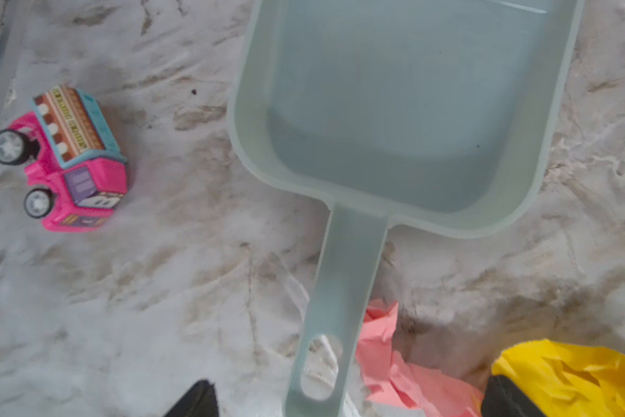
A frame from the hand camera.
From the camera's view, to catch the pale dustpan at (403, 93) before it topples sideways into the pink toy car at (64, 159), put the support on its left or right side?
Left
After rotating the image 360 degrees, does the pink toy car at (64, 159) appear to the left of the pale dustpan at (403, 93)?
Yes
